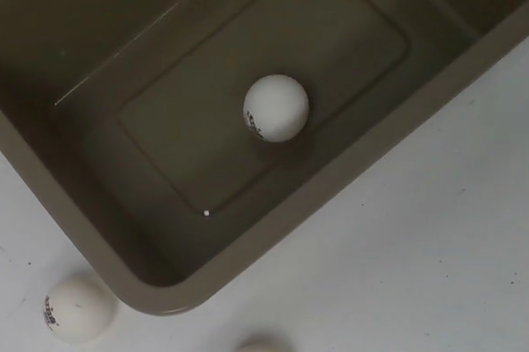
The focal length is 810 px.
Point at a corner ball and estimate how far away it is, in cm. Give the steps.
Pixel: (79, 309)
Endpoints: (58, 282), (100, 335)
Size in pixels = √((100 − 58)² + (335 − 282)²) = 68 px
Real size ≈ 3.9 cm
Distance from the camera = focal length × real size / size in pixels = 810 × 3.9 / 68 = 46.5 cm
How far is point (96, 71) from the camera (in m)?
0.54
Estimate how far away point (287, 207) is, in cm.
39.7
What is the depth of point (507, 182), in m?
0.48
